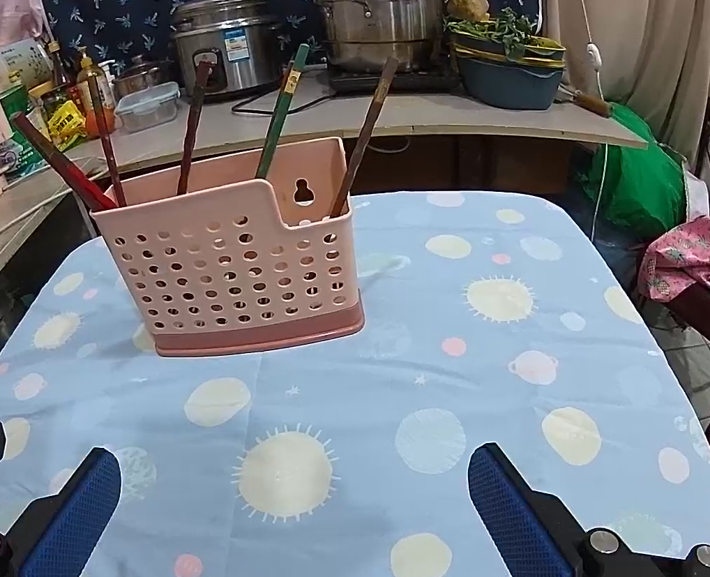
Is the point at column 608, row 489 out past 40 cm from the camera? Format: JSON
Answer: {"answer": false}
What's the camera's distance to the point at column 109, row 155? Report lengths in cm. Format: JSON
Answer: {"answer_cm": 29.6}
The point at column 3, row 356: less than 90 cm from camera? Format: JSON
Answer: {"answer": true}
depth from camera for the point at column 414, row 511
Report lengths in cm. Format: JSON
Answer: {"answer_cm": 23.3}
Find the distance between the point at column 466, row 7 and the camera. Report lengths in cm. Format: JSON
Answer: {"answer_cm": 82.3}
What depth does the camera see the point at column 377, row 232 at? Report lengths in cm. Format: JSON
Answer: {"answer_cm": 47.2}
